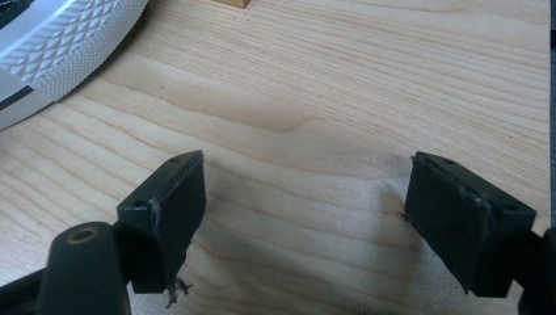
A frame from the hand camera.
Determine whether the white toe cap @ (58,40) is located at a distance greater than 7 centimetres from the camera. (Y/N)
Y
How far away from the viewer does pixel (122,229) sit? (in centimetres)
6.2
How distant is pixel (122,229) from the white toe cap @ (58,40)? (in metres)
0.093
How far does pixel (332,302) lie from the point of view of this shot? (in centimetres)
9.0
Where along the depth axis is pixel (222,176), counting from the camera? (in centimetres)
11.0
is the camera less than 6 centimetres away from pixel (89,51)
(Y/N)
N
